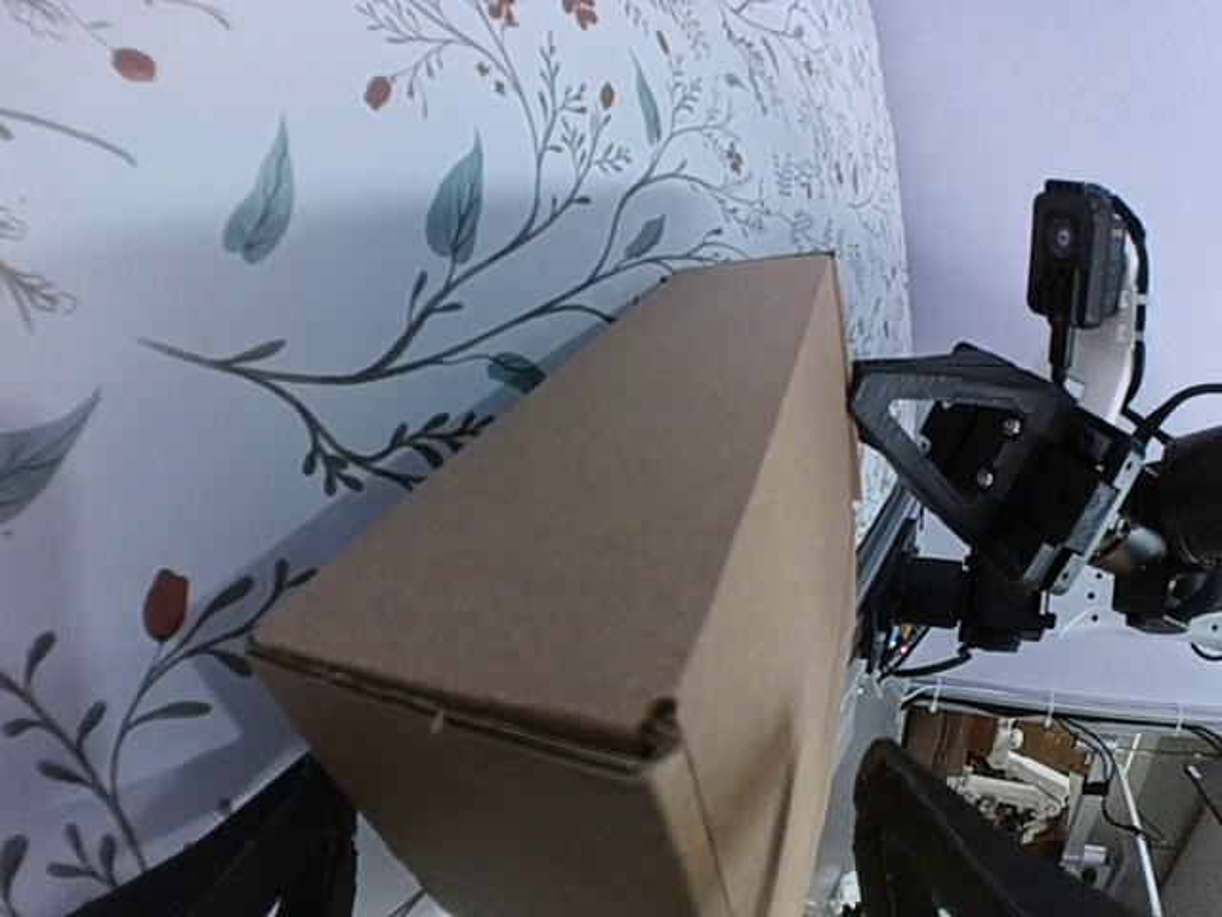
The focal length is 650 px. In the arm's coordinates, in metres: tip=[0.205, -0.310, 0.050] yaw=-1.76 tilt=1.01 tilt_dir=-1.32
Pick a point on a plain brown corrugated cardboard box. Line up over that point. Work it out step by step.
Plain brown corrugated cardboard box: pixel (566, 673)
Where the gripper would land: (400, 698)
Offset right in the image ≈ -0.030 m (measured parallel to the ground, though from here the point appears right of the landing spot)
Offset up in the image ≈ 0.034 m
Image right, in the arm's axes = (cos(yaw), sin(yaw)) = (cos(-1.76), sin(-1.76)) = (-0.188, -0.982)
Image up, in the arm's axes = (-sin(yaw), cos(yaw)) = (0.982, -0.188)
Move = offset right * image right + offset up * image up = -0.030 * (-0.188, -0.982) + 0.034 * (0.982, -0.188) = (0.039, 0.023) m
New position = tip + move = (0.205, -0.310) + (0.039, 0.023) = (0.244, -0.287) m
Distance to move = sqrt(0.039^2 + 0.023^2) = 0.045 m
Lined up already (within 0.02 m)? 0.045 >= 0.02, so no
